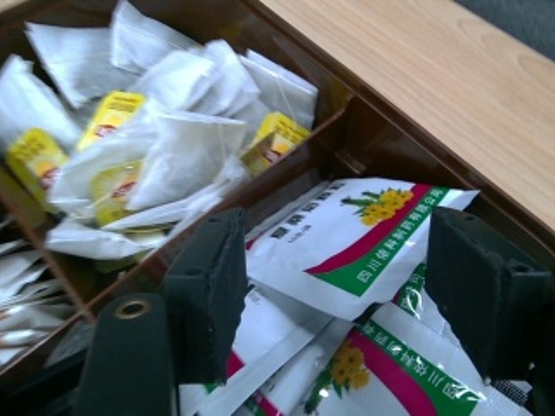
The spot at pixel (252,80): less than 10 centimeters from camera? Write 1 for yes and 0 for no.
0
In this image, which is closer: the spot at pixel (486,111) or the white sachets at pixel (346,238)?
white sachets at pixel (346,238)
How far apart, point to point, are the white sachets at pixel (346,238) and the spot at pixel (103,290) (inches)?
3.5
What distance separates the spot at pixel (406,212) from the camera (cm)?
13.7
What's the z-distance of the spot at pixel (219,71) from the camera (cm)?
16.6
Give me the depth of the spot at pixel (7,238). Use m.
0.173
